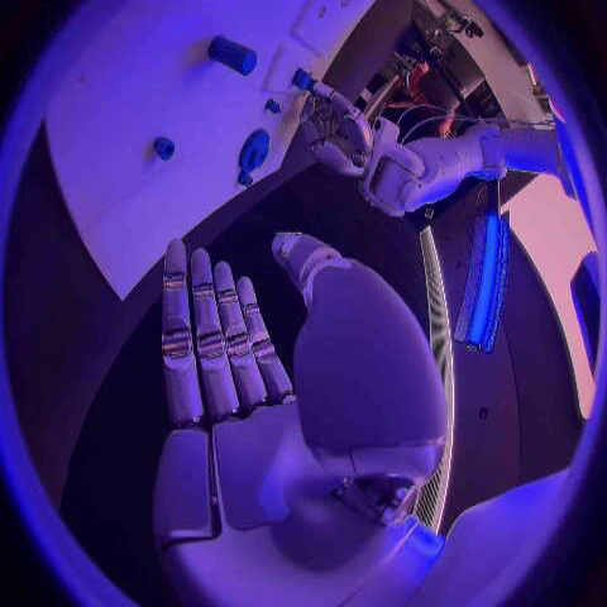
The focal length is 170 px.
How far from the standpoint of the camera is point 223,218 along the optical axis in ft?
1.019

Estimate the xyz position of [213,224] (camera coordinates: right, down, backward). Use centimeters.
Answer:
(-16.6, -11.8, -28.6)

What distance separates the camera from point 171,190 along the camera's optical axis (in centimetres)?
13.7

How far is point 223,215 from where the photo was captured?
11.98 inches

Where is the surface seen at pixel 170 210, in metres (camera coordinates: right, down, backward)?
(-0.152, -0.086, -0.153)

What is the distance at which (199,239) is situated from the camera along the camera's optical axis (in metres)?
0.268

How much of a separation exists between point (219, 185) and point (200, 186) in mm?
43

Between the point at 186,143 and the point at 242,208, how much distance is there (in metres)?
0.255

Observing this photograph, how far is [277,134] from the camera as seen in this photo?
0.259 metres

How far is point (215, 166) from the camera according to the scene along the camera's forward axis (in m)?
0.180

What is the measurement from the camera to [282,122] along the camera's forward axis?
240mm

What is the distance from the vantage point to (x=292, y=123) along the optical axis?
0.273 meters

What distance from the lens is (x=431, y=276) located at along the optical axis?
214.9 cm

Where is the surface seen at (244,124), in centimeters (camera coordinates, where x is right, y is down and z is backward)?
(-7.3, -18.7, -17.0)
